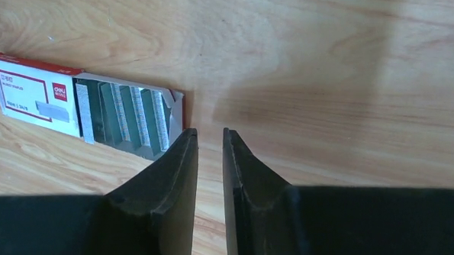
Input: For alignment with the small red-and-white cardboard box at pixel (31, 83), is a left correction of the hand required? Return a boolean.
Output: true
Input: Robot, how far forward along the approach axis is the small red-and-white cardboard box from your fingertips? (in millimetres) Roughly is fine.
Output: approx. 45 millimeters
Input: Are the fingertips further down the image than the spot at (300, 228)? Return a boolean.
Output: false
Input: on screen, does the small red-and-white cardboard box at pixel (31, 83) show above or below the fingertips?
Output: above
